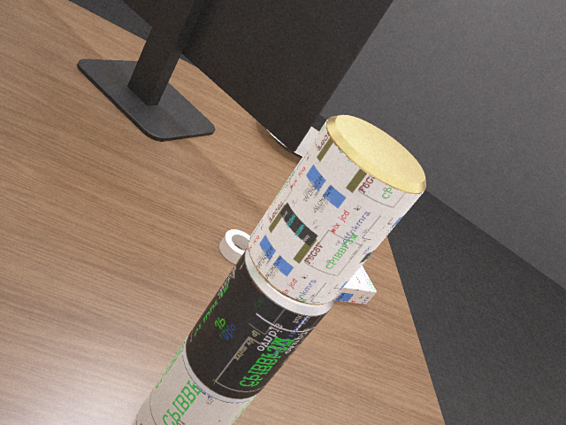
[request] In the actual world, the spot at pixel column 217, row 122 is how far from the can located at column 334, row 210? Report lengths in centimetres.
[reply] 74.1 cm
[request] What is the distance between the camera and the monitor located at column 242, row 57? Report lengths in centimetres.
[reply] 81.4 cm
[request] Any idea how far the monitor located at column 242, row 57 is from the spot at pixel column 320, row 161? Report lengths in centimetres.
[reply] 55.0 cm
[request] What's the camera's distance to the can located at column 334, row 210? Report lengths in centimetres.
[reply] 31.0 cm
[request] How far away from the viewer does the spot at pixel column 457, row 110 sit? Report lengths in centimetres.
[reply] 361.1 cm
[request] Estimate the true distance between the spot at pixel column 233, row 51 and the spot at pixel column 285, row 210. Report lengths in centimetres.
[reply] 55.4 cm
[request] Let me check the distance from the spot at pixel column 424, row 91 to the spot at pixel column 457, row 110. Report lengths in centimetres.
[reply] 26.1 cm
